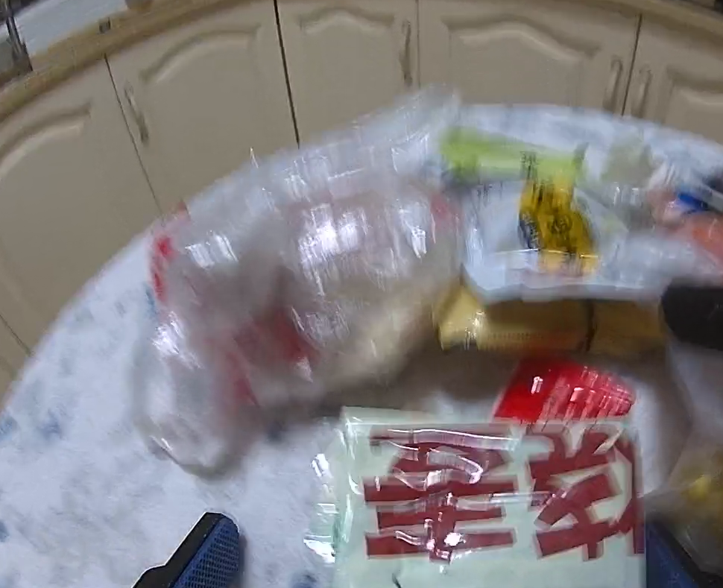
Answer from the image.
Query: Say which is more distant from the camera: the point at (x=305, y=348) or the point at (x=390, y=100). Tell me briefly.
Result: The point at (x=390, y=100) sits farther back.
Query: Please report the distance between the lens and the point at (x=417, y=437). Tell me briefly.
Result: Its depth is about 9.7 centimeters.
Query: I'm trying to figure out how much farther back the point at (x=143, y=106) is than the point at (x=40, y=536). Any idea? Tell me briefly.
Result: 82.0 centimeters farther.
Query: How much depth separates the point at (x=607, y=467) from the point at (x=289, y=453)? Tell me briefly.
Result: Approximately 4.6 centimeters.
